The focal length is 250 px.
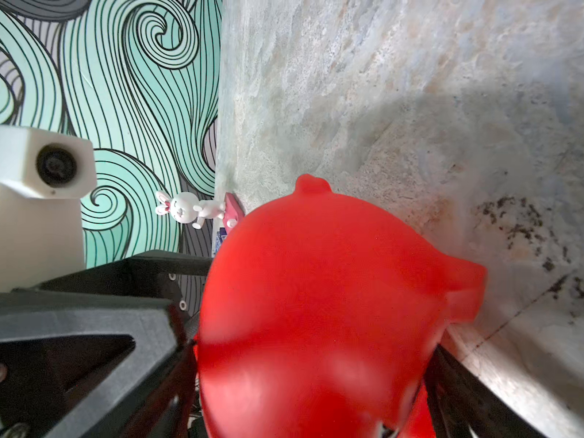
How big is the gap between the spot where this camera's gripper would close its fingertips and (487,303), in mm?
78

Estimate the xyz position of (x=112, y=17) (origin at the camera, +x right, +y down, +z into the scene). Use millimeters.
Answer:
(-296, -311, 420)

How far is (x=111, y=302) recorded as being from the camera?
0.092 m

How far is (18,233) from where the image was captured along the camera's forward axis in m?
0.121

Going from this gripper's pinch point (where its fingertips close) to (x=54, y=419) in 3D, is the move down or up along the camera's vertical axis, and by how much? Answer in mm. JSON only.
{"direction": "down", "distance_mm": 21}

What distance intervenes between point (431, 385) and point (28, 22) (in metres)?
0.622

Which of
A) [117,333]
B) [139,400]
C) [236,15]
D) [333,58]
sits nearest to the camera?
[139,400]

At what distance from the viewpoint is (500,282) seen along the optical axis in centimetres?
9.5

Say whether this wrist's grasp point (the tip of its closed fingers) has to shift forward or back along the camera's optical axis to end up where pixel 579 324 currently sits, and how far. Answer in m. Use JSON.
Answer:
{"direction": "back", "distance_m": 0.018}

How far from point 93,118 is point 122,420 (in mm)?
526

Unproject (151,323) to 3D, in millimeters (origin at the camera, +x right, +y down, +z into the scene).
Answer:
(-49, 34, 89)

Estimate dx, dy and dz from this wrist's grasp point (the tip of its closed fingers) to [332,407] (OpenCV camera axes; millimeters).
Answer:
(6, 1, -25)

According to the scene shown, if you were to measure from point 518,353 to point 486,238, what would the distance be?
0.042m

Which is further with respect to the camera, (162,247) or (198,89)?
(162,247)

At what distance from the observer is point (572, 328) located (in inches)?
3.09

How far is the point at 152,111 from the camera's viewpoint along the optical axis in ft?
1.566

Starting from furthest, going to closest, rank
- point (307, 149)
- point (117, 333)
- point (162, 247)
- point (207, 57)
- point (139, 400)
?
point (162, 247), point (207, 57), point (307, 149), point (117, 333), point (139, 400)

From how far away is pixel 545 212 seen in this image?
8.4 centimetres

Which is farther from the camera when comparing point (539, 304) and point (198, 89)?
point (198, 89)

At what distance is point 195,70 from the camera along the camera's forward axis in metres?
0.491

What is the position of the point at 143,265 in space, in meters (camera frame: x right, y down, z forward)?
(-0.096, 0.028, 0.166)

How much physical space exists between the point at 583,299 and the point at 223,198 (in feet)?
1.390

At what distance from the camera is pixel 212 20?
48.3 cm

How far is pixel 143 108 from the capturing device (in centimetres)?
47.0

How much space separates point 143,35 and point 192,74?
9.0cm

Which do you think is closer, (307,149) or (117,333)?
(117,333)

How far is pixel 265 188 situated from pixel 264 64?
0.136 meters
